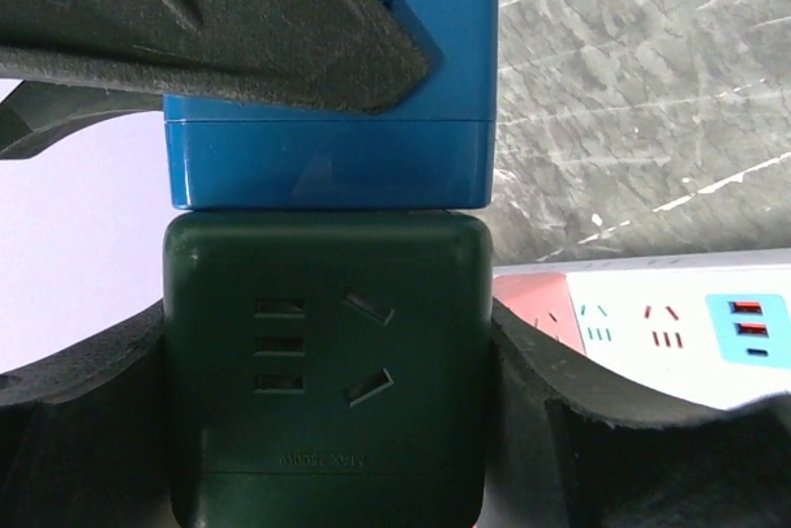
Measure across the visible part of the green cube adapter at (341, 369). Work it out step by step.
Physical size ≈ 5.5 cm
Edge pixels: (168, 369), (489, 369)
Size in the image = 489 − 168 = 321 px
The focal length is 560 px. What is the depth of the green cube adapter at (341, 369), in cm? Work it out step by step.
Depth = focal length × physical size ÷ size in the image = 560 × 5.5 ÷ 321 = 9.6 cm
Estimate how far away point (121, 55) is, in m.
0.087
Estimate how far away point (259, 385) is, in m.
0.094
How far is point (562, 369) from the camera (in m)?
0.085
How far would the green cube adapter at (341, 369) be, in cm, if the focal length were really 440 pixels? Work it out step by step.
Depth = focal length × physical size ÷ size in the image = 440 × 5.5 ÷ 321 = 7.5 cm
